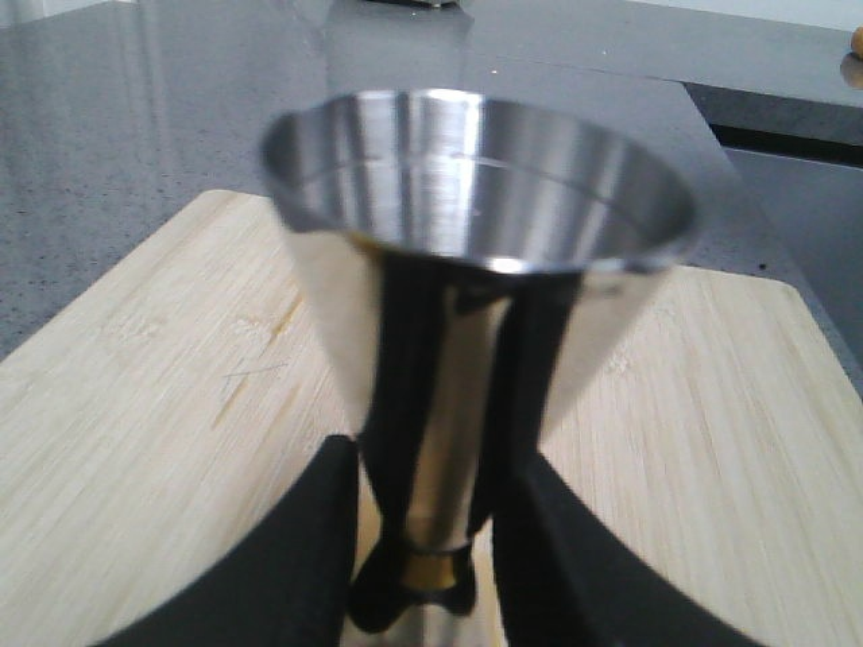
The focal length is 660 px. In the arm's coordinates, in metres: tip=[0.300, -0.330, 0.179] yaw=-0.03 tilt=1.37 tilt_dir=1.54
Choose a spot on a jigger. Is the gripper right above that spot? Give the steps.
Jigger: at (479, 229)
Spot straight below the gripper: (430, 485)
Offset right in the image: about 0.005 m
Offset up in the image: about 0.009 m
Image right, in the arm's axes = (cos(yaw), sin(yaw)) = (cos(-0.03), sin(-0.03)) = (1.000, -0.030)
Image up, in the arm's axes = (-sin(yaw), cos(yaw)) = (0.030, 1.000)
Move = offset right * image right + offset up * image up = 0.005 * (1.000, -0.030) + 0.009 * (0.030, 1.000) = (0.005, 0.009) m
Goal = tip + move = (0.300, -0.330) + (0.005, 0.009) = (0.305, -0.321) m
Distance to move = sqrt(0.005^2 + 0.009^2) = 0.010 m
Lined up (within 0.02 m)? 0.010 < 0.02, so yes
